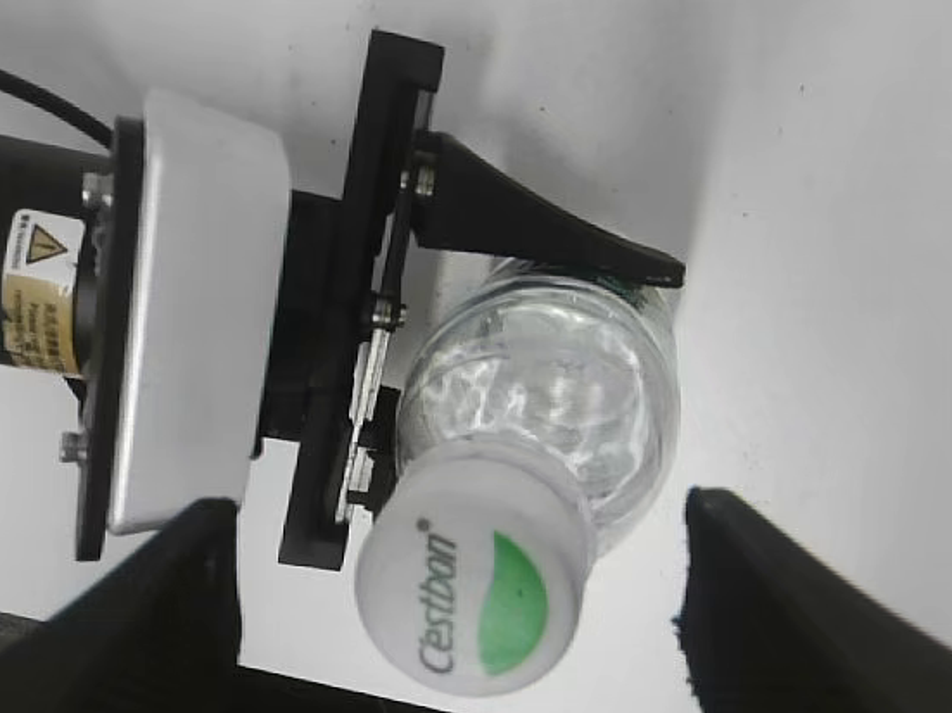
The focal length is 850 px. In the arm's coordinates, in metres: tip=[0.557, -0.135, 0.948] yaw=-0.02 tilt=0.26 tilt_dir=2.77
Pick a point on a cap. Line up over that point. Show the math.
Cap: at (470, 584)
Going straight down, the gripper lands at: (461, 560)
Gap right in the image ≈ 0.004 m
Gap up in the image ≈ 0.001 m
Image right, in the arm's axes = (cos(yaw), sin(yaw)) = (cos(-0.02), sin(-0.02)) = (1.000, -0.020)
Image up, in the arm's axes = (-sin(yaw), cos(yaw)) = (0.020, 1.000)
Move = gap right × image right + gap up × image up = 0.004 × (1.000, -0.020) + 0.001 × (0.020, 1.000) = (0.004, 0.001) m
Goal = tip + move = (0.557, -0.135) + (0.004, 0.001) = (0.561, -0.134) m
Distance to move = √(0.004² + 0.001²) = 0.004 m
Lined up already (within 0.02 m)? 0.004 < 0.02, so yes
